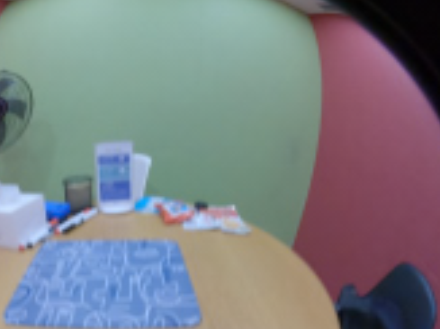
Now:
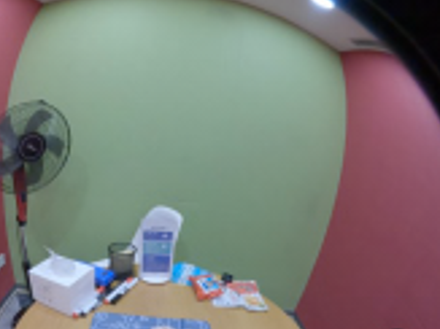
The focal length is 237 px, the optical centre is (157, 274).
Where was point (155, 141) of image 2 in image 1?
[120, 94]
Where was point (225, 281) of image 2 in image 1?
[198, 208]
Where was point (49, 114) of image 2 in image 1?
[12, 80]
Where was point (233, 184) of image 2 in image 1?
[206, 129]
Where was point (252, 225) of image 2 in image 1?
[231, 170]
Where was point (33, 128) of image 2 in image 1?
out of view
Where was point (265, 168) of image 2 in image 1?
[239, 112]
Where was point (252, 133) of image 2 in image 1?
[221, 79]
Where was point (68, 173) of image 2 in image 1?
[35, 138]
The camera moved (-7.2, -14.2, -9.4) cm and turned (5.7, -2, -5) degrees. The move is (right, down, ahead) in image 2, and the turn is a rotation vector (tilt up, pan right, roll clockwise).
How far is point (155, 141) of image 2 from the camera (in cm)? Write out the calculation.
Same point in image 1: (120, 94)
Lens distortion: too large to triangulate
Depth: about 122.3 cm
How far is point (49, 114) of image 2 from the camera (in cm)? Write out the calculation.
Same point in image 1: (12, 80)
Lens distortion: too large to triangulate
Depth: about 78.9 cm
